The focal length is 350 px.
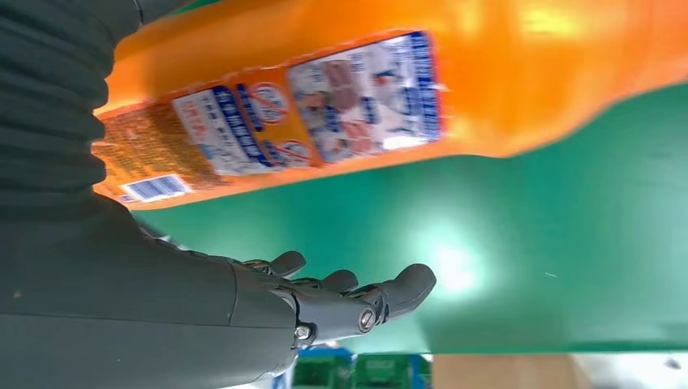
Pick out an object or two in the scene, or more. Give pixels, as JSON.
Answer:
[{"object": "green mat", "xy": [527, 244]}]

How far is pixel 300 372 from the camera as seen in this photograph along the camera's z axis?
2485mm
